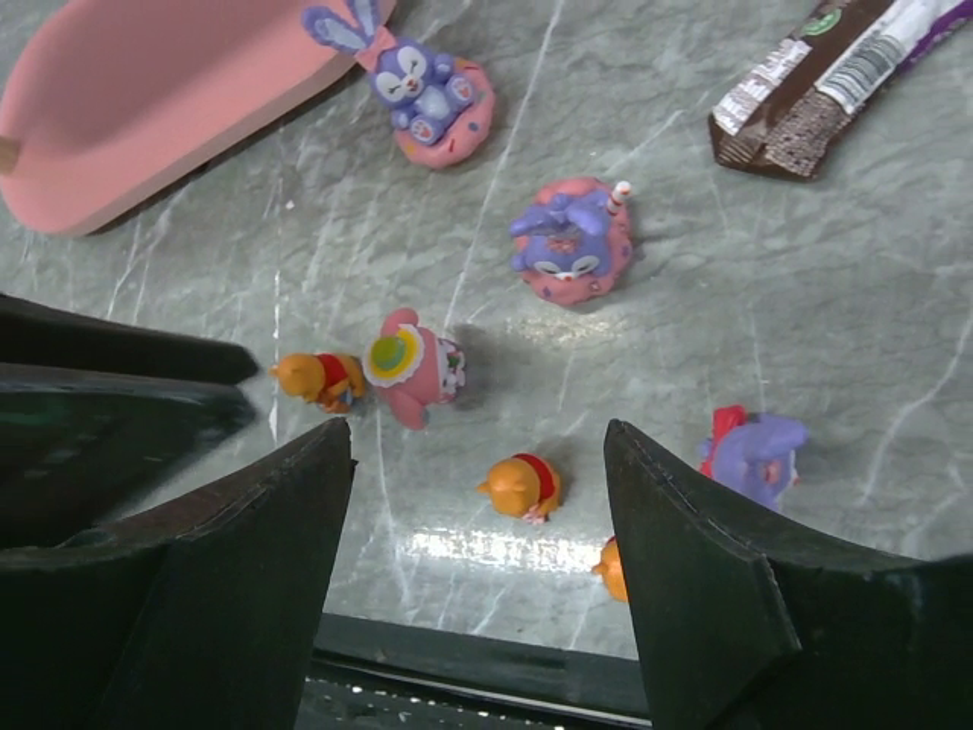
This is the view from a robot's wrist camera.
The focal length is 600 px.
**Question:** How wide do my fingers need to spread to hold the pink-white toy at (414, 368)? Answer in centimetres.
**Answer:** 4.7cm

**Question:** Give me the range from the camera to the pink-white toy at (414, 368). Answer in centimetres.
**Answer:** 27.9cm

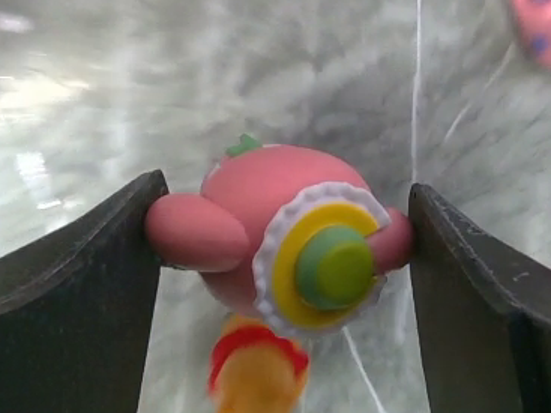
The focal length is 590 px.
**Question:** Give me the range from the camera to the pink-white toy at (289, 236). Answer in centimetres.
**Answer:** 12.1cm

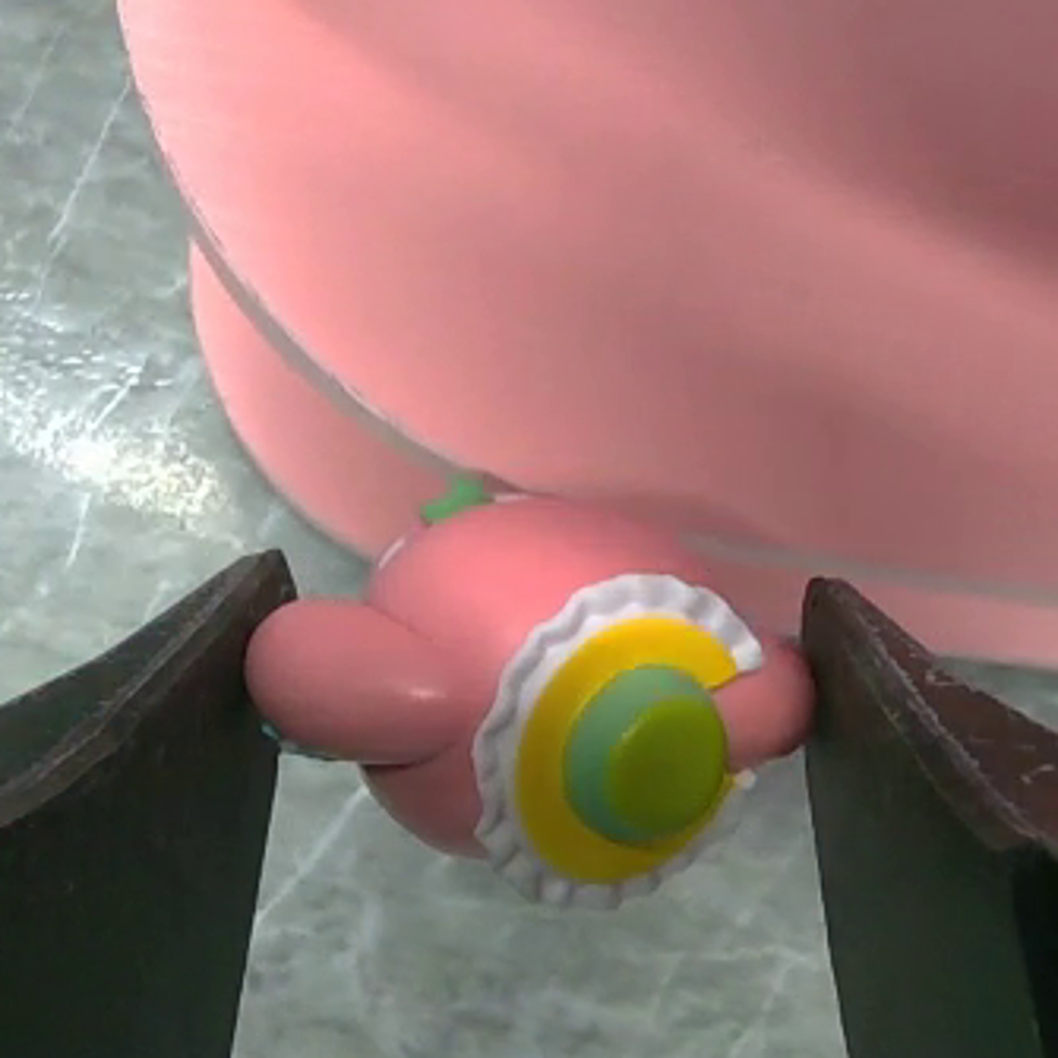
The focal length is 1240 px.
**Question:** Give me the range from the camera to the pink-white toy at (557, 709). Answer in centimetres.
**Answer:** 12.6cm

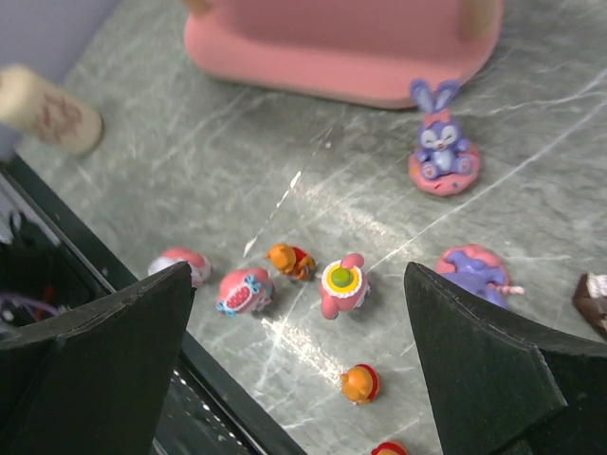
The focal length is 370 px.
**Question:** Give me the range from the camera to the pink-white toy at (344, 288). Answer in centimetres.
**Answer:** 30.0cm

